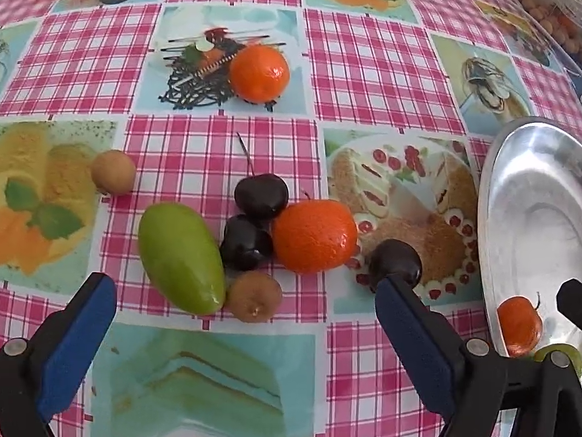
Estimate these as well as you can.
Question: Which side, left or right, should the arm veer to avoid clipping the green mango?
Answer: Right.

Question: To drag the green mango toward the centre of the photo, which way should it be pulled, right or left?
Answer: Right.

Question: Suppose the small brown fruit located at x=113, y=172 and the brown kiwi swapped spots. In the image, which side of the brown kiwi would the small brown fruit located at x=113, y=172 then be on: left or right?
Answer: Right.

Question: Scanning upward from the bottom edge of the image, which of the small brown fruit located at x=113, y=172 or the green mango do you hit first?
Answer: The green mango.

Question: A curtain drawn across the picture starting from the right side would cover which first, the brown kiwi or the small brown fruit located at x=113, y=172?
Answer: The brown kiwi.

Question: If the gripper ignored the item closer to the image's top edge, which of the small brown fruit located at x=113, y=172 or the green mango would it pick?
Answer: The green mango.

